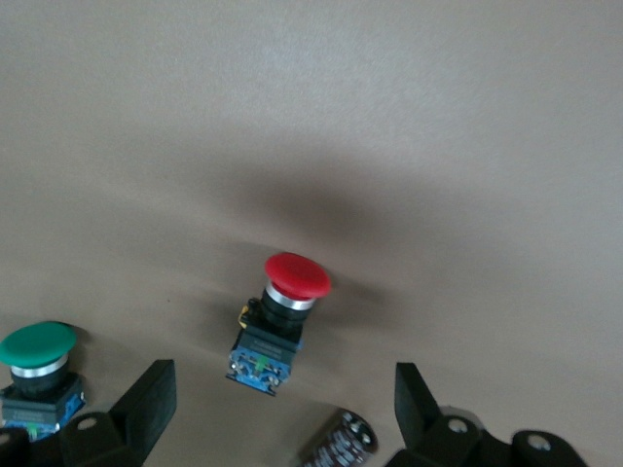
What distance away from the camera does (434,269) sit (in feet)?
0.745

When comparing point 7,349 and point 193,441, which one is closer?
point 7,349

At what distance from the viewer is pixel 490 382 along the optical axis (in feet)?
0.808

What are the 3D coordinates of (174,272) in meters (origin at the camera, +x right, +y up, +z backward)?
(-0.087, -0.024, -0.235)

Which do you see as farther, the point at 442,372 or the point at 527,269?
the point at 442,372

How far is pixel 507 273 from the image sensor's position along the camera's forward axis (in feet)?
0.741

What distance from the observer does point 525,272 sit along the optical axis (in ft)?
0.739

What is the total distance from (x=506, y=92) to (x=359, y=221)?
0.104 metres

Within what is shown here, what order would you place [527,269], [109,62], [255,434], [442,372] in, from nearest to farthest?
1. [109,62]
2. [527,269]
3. [442,372]
4. [255,434]

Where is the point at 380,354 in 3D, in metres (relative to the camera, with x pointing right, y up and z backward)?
(0.043, -0.078, -0.244)

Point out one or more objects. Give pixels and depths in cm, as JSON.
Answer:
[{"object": "red button", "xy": [283, 315], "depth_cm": 21.0}]

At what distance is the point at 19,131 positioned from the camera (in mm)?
215

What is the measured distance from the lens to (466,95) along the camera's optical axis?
0.200m

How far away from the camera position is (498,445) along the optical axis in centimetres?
10.3

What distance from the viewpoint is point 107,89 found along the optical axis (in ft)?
0.679

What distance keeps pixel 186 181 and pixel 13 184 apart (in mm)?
106

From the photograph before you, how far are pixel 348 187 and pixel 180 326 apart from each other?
14.1 cm

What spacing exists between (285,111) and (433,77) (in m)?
0.081
